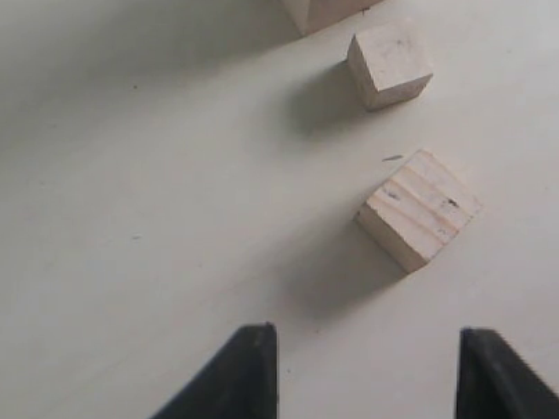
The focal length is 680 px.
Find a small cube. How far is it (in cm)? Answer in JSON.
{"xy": [388, 60], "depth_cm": 41.3}
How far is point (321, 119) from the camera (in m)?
0.437
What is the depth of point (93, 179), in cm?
40.6
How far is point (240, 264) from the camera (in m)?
0.408
